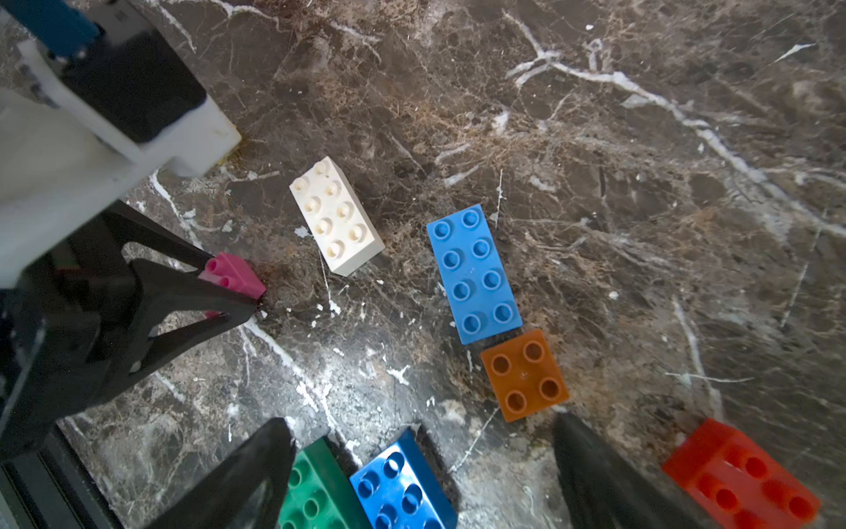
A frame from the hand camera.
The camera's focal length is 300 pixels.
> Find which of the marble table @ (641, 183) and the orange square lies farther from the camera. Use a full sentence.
Of the marble table and the orange square, the more remote from the camera is the marble table.
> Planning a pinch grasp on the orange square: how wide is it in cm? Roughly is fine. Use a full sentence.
In reality, the orange square is 3 cm wide.
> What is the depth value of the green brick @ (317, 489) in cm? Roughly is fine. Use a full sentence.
The depth at the green brick @ (317, 489) is 16 cm.
